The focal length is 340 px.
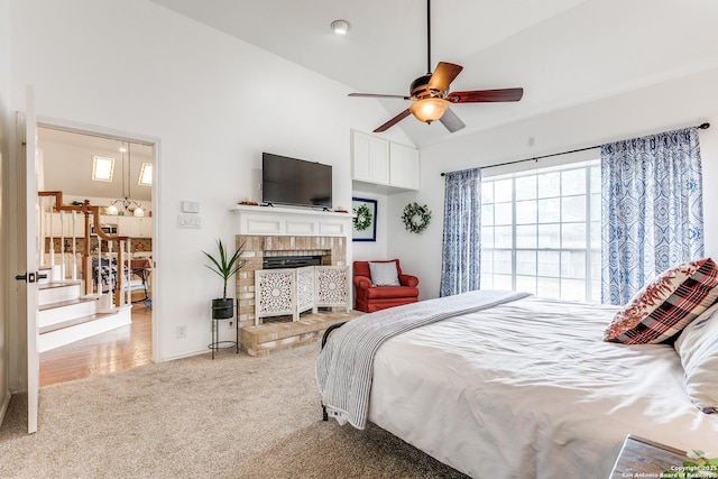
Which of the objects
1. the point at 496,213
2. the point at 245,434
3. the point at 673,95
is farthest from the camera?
the point at 496,213

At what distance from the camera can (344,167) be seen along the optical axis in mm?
4855

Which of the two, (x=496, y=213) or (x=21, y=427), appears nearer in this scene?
(x=21, y=427)

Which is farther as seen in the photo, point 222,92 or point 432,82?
point 222,92

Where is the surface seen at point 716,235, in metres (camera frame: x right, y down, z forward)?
(3.34, -0.04, 3.14)

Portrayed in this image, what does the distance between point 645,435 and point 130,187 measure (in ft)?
32.2

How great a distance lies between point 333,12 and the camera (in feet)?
11.1

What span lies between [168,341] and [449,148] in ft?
15.0

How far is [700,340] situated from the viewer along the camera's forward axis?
128 centimetres

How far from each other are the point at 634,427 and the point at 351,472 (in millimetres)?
1246

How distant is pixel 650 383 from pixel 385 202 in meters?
5.14

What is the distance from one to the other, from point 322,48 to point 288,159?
4.50 ft

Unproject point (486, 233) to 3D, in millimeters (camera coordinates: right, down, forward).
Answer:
(1915, -84, 5059)

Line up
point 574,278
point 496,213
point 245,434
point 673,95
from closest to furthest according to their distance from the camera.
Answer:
point 245,434, point 673,95, point 574,278, point 496,213

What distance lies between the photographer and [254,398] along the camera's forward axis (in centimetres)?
247

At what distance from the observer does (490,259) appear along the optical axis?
4980 mm

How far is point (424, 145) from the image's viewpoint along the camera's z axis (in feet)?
18.5

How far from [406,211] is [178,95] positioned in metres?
3.68

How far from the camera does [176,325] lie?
3.36 meters

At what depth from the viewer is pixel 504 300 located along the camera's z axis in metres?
2.69

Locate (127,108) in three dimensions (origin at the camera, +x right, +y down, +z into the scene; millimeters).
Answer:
(-2127, -1205, 3088)

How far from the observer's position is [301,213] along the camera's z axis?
4.18 meters

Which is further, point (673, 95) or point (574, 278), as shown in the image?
point (574, 278)
